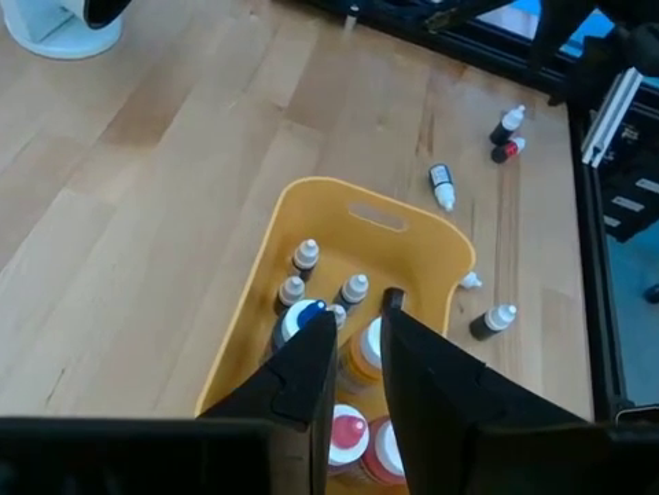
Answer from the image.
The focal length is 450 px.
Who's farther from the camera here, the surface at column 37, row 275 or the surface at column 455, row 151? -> The surface at column 455, row 151.
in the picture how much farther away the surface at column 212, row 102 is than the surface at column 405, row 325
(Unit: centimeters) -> 34.2 cm.
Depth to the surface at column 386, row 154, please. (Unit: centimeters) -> 46.0 cm.
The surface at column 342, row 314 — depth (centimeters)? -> 30.2 cm.
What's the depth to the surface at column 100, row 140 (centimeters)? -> 38.1 cm.
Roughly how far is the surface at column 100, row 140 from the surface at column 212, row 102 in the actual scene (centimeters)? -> 11.3 cm.
